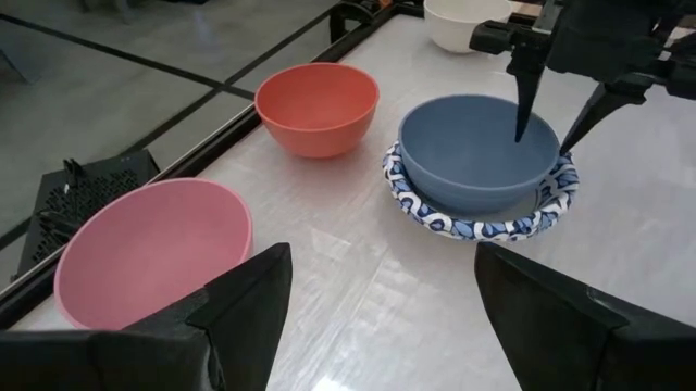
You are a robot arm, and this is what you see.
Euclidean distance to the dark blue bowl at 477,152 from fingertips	13.6 in.
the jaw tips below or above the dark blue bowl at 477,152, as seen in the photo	Below.
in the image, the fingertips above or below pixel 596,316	Above.
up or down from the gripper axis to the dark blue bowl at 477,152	Down.
